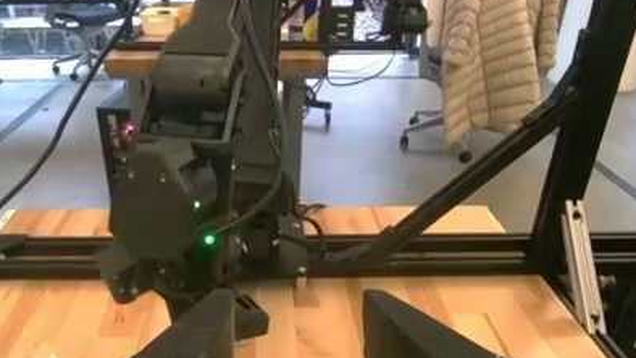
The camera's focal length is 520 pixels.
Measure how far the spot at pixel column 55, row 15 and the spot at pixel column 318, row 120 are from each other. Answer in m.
2.4
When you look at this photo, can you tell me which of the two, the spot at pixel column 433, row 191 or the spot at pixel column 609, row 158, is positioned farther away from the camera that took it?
spot at pixel column 609, row 158
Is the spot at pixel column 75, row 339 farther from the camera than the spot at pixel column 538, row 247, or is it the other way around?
spot at pixel column 538, row 247
